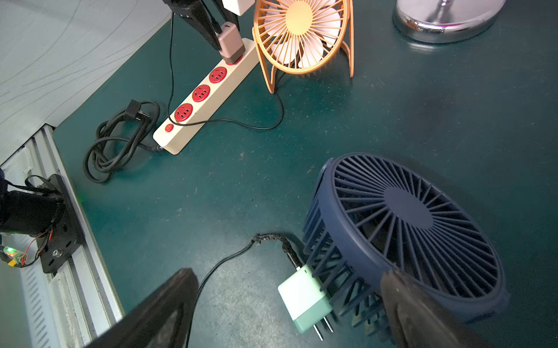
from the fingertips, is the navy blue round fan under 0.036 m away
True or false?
False.
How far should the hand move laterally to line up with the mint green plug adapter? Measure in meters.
0.022 m to the right.
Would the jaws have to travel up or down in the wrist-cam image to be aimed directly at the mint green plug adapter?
Down.
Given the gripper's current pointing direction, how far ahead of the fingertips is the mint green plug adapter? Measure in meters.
Around 0.059 m.
